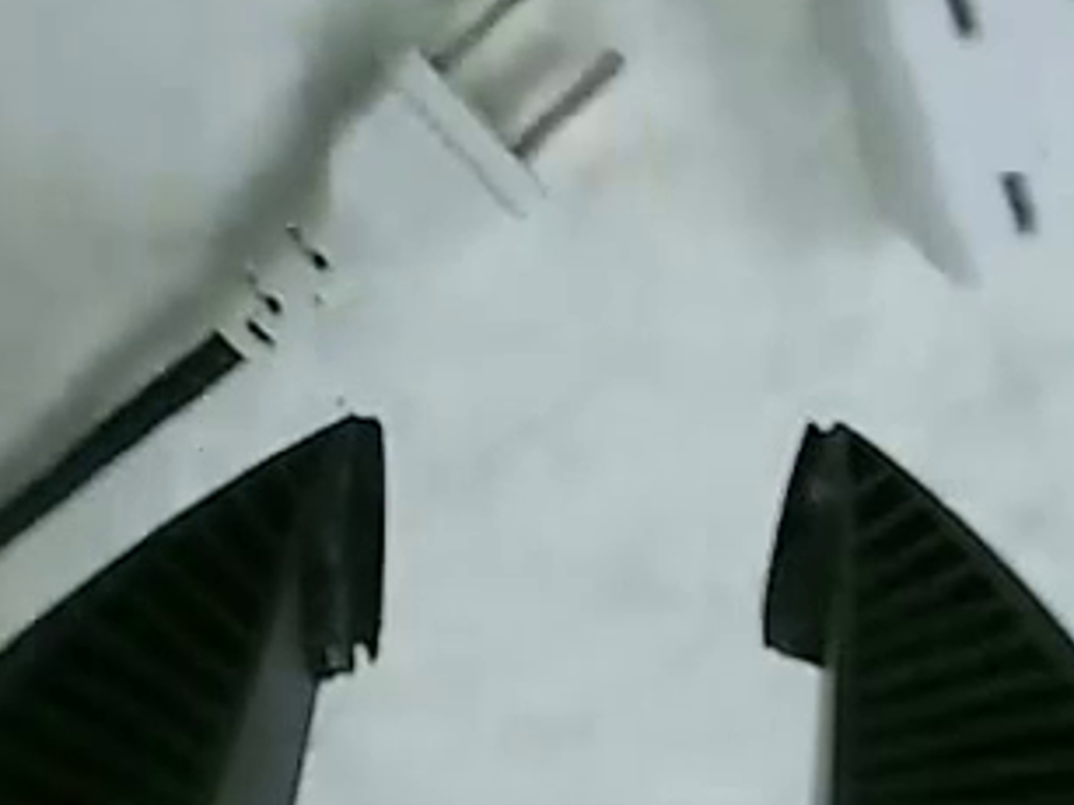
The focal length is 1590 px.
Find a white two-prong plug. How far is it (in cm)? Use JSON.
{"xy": [432, 162], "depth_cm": 18.5}
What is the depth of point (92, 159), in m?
0.18
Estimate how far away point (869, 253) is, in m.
0.19
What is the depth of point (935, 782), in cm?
9.1
